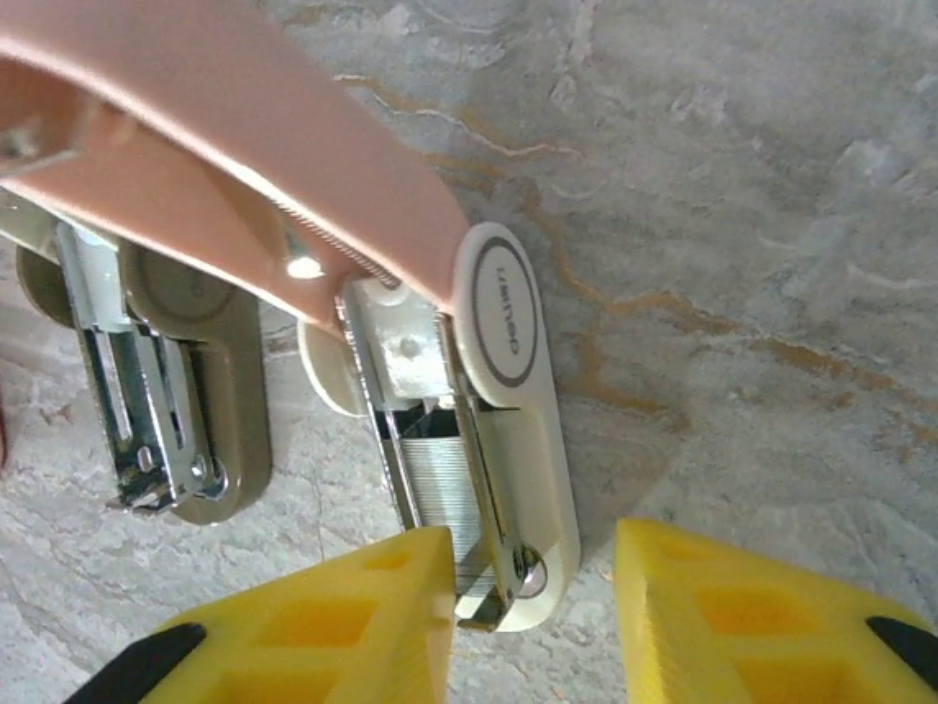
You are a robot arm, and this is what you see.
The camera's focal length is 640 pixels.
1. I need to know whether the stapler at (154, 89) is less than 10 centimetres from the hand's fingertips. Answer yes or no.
yes
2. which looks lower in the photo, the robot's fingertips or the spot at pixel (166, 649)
the spot at pixel (166, 649)
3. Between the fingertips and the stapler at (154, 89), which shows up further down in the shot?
the fingertips
